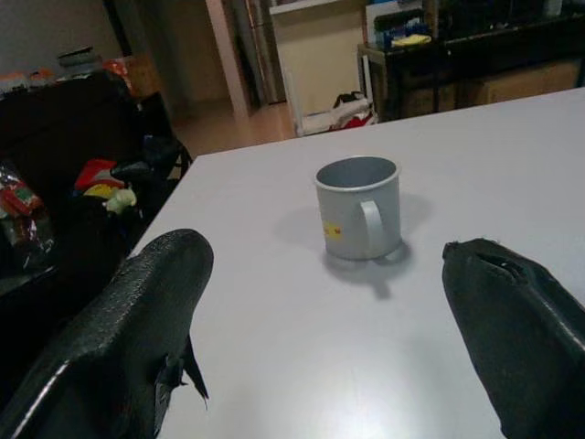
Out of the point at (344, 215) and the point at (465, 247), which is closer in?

The point at (465, 247).

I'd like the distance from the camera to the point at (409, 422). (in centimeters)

About 22.2 centimetres.

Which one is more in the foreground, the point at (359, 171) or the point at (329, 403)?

The point at (329, 403).

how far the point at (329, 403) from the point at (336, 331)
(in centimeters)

About 6.3 centimetres.

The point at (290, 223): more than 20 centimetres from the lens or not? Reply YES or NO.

YES.

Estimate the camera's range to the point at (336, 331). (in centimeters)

About 29.4 centimetres.

